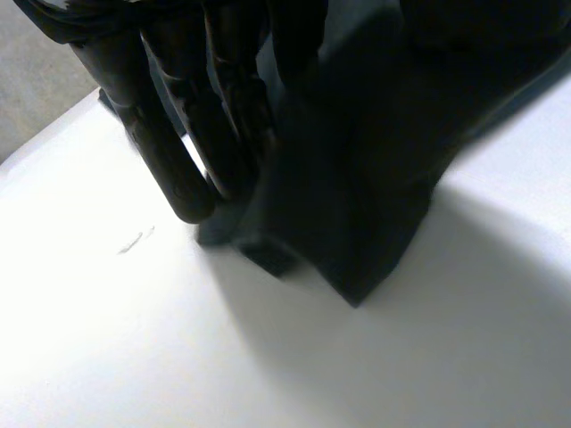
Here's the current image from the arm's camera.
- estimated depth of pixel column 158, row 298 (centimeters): 16
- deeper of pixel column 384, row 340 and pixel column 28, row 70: pixel column 28, row 70
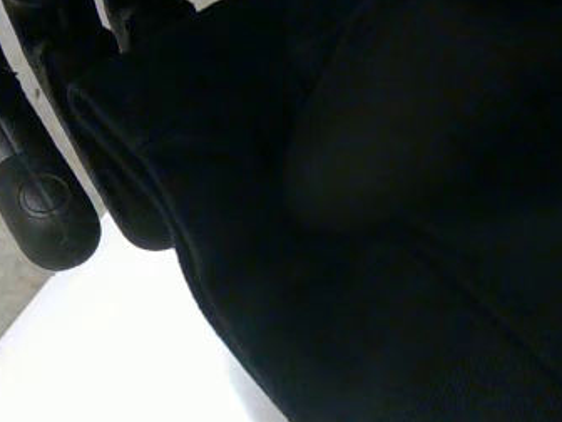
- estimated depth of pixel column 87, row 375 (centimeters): 35
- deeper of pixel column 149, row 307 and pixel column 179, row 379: pixel column 149, row 307
